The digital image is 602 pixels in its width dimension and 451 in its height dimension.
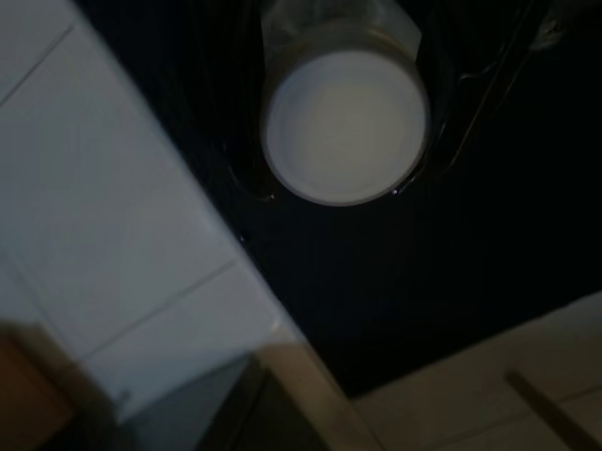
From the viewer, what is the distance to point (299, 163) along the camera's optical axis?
7.8 centimetres

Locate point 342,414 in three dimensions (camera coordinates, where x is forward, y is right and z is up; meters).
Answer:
(0.922, 0.103, -0.453)

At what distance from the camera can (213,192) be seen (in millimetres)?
816

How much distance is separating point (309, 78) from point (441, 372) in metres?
0.912

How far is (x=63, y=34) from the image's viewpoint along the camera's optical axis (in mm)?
788

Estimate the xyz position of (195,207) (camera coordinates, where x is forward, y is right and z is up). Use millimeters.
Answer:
(836, -238, 57)

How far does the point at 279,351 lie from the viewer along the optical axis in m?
0.909

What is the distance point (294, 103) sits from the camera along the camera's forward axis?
73 mm

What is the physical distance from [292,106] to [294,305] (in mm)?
819

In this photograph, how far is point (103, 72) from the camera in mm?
790

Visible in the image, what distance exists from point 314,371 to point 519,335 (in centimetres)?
47.1

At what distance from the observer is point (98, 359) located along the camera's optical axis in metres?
1.018

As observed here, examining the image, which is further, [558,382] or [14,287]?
[14,287]

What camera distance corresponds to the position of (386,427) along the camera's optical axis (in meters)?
0.907

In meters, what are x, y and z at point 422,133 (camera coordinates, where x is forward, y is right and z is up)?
(0.075, 0.024, 0.020)

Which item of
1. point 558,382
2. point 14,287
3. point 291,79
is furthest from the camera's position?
point 14,287

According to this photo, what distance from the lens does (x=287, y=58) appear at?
2.79 inches

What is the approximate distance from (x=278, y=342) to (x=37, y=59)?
0.844 metres

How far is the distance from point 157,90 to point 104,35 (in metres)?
0.157

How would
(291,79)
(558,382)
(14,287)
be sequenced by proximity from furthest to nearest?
(14,287)
(558,382)
(291,79)

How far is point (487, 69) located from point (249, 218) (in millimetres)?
768
